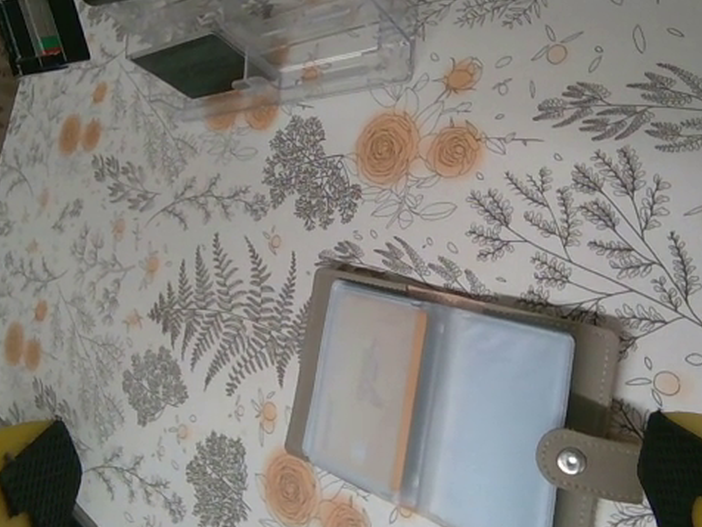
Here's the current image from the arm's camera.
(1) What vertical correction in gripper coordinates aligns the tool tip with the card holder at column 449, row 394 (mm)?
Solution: down 107 millimetres
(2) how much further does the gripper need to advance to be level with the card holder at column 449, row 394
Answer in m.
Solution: 0.132 metres
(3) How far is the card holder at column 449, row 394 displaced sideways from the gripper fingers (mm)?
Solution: right 43 millimetres
